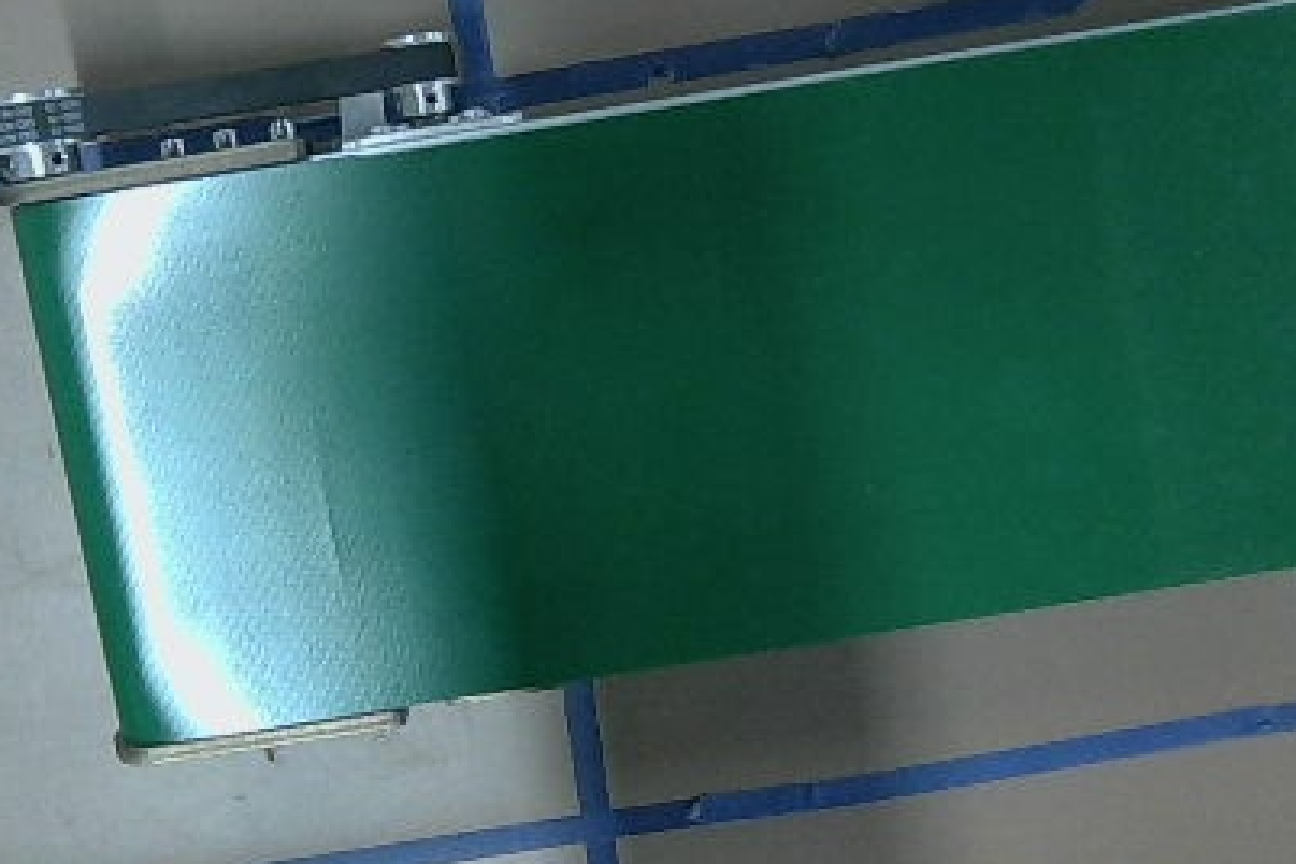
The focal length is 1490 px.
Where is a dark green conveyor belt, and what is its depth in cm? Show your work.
Location: (1081, 317)
Endpoints: (737, 95), (825, 639)
Size in pixels = sqrt((825 - 737)^2 + (639 - 95)^2) = 551 px
Real size ≈ 14.6 cm
Depth = focal length * real size / size in pixels = 1490 * 14.6 / 551 = 39.5 cm
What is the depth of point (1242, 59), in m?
0.376
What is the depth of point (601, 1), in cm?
44.2
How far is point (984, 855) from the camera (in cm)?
49.3
